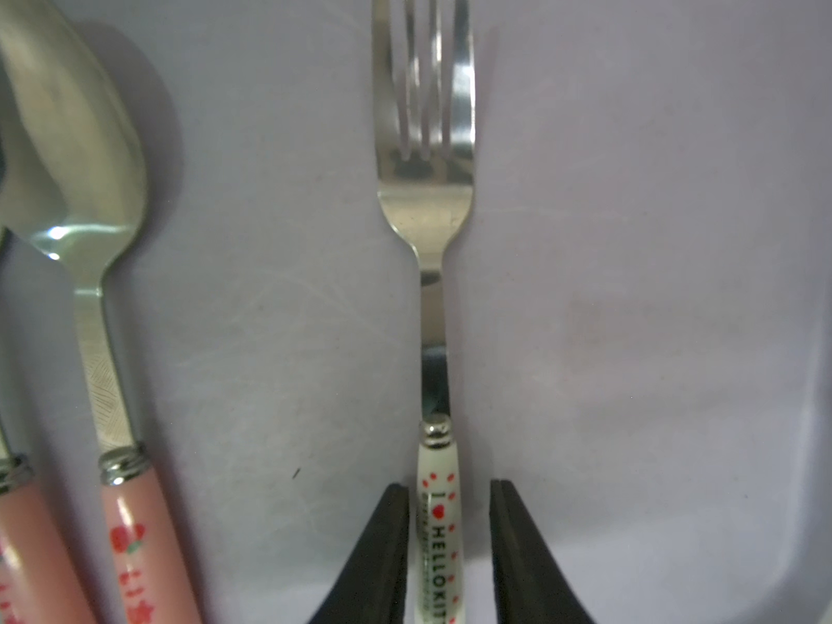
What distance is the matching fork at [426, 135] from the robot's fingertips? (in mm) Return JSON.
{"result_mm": 89}
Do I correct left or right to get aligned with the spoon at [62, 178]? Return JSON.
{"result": "left"}
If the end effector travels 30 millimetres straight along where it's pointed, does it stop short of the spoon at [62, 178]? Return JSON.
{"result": false}
